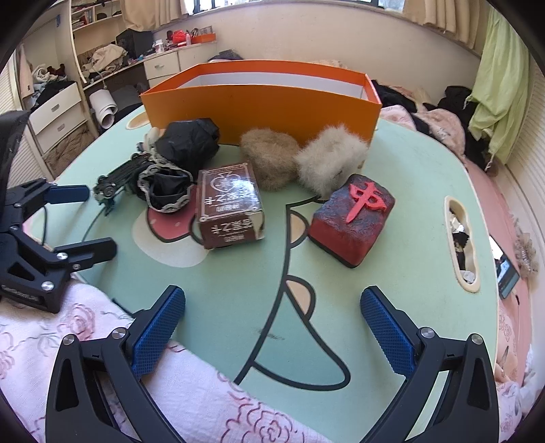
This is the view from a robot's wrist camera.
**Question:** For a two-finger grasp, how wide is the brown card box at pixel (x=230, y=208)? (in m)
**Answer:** ~0.040m

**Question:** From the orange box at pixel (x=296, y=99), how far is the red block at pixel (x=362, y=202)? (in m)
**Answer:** ~0.092m

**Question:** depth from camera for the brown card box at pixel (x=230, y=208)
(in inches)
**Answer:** ~4.8in

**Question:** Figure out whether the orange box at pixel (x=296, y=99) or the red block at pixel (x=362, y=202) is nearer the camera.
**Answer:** the red block

